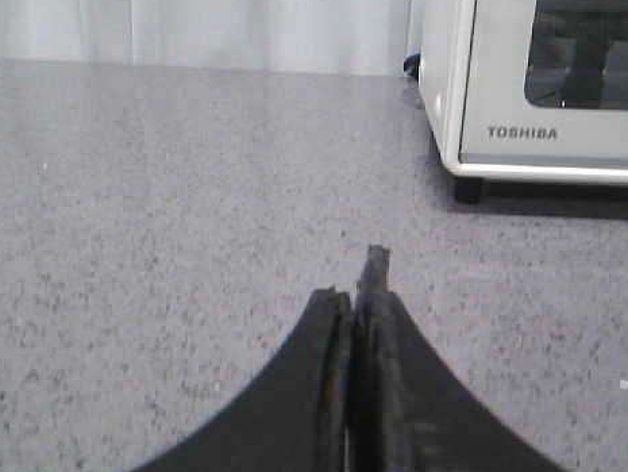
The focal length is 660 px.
Of the spot at pixel (161,161) and the spot at pixel (619,344), the camera is farther from the spot at pixel (161,161).
A straight line from the spot at pixel (265,188) to the spot at pixel (619,344) would be 9.5 inches long.
Looking at the spot at pixel (265,188) and the spot at pixel (289,372), what sits nearer the lens is the spot at pixel (289,372).
Between the spot at pixel (521,58) and the spot at pixel (286,318), the greater distance from the camera belongs to the spot at pixel (521,58).
Along the camera's viewing axis, the spot at pixel (262,298) is 12.4 inches out.
